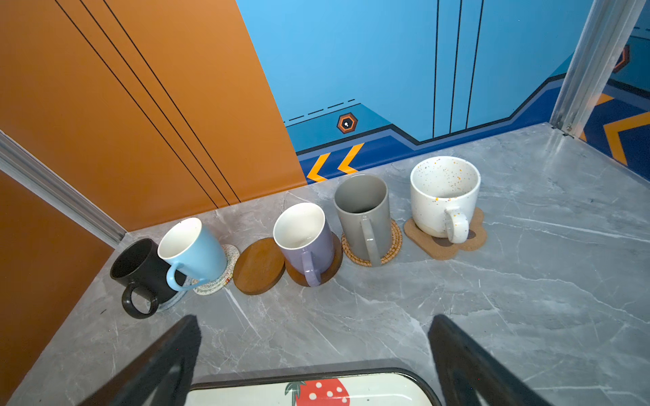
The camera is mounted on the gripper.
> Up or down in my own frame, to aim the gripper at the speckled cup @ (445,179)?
In gripper coordinates, pointing straight at the speckled cup @ (445,179) requires the gripper to move down.
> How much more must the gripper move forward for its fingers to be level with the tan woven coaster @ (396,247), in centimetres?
I'd say 24.5 cm.
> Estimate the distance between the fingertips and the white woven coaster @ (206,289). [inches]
Something like 16.8 in.
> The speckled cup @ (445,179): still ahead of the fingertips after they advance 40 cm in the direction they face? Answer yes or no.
no
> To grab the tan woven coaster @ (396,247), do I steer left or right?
That's right.
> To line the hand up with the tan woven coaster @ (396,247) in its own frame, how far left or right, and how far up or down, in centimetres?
Shift 13.7 cm to the right and 15.8 cm down.
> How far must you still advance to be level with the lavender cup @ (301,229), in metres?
Approx. 0.271 m.
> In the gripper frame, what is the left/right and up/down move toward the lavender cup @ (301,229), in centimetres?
The in-plane displacement from the gripper axis to the lavender cup @ (301,229) amounts to 2.4 cm to the left and 14.0 cm down.
